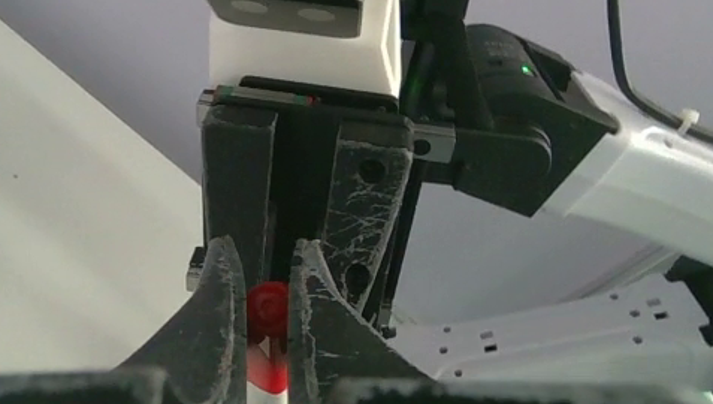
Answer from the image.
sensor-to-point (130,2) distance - 64.3 centimeters.
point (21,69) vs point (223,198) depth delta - 37.5 centimeters.
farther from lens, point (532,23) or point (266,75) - Point (532,23).
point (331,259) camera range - 19.1 centimeters.
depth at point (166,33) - 65.7 centimeters.
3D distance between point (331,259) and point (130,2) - 55.5 centimeters.
